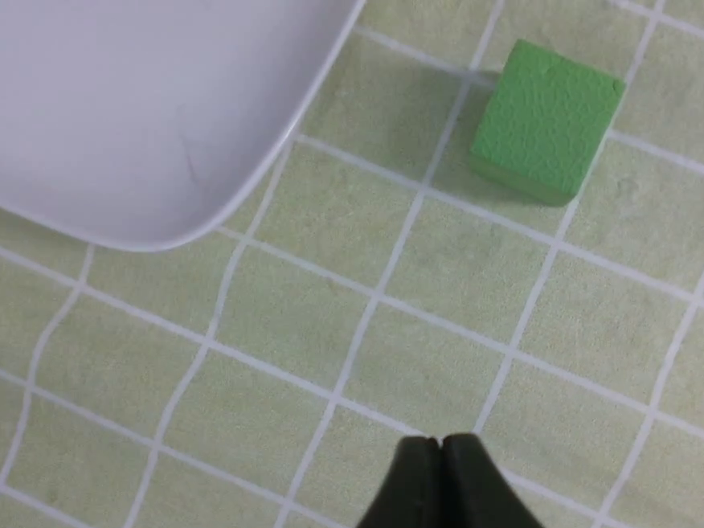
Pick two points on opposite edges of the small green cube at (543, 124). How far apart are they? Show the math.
Actual size ~ 3.4 cm
Opposite edges: (490, 102), (597, 147)
Apparent size = sqrt((597 - 490)**2 + (147 - 102)**2) = 116 px
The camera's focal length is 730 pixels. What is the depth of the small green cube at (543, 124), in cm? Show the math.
Depth = focal length * actual size / apparent size = 730 * 3.4 / 116 = 21.4 cm
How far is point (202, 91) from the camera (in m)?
0.250
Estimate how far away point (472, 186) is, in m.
0.247
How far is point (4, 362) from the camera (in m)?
0.260
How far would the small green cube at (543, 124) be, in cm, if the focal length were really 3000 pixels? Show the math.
Depth = focal length * actual size / apparent size = 3000 * 3.4 / 116 = 87.9 cm
